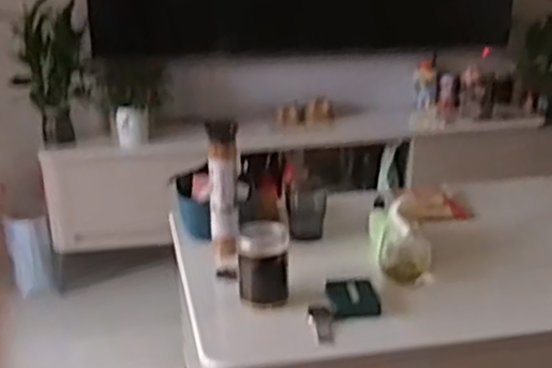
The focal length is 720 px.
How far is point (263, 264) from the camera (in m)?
1.16
